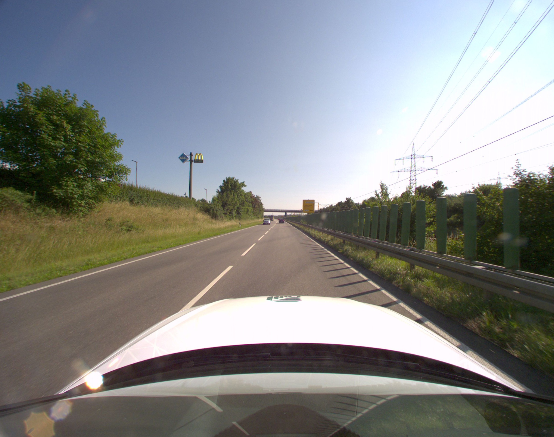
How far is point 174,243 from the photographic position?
12123mm

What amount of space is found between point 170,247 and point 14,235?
5432 mm

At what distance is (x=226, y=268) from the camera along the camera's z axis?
6.32 m

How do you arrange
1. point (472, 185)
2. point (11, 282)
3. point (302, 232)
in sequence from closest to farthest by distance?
point (11, 282)
point (472, 185)
point (302, 232)

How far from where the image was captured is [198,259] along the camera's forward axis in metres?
7.70

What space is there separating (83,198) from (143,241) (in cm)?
407

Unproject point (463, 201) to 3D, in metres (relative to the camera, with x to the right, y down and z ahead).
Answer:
(3.36, -0.29, 3.80)

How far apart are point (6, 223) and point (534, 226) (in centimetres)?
1650

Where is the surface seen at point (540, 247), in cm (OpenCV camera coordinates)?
(525, 60, 419)

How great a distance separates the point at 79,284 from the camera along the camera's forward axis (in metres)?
4.88

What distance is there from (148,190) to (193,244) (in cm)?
1435

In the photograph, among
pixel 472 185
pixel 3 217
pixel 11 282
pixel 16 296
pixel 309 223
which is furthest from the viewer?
pixel 309 223

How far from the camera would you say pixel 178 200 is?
92.2 ft

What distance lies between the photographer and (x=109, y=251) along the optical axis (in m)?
9.49

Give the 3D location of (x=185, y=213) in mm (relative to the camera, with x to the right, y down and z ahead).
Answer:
(-11336, -437, 24575)

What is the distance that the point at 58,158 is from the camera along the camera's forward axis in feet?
35.1

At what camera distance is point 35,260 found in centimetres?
708

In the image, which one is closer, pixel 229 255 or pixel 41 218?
pixel 229 255

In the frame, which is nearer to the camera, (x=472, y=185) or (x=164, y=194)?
(x=472, y=185)

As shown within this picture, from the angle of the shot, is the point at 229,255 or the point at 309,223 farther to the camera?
the point at 309,223

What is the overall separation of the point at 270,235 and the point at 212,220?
16.1m

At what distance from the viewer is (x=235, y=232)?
2291cm

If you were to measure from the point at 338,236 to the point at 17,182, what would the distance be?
1686 centimetres
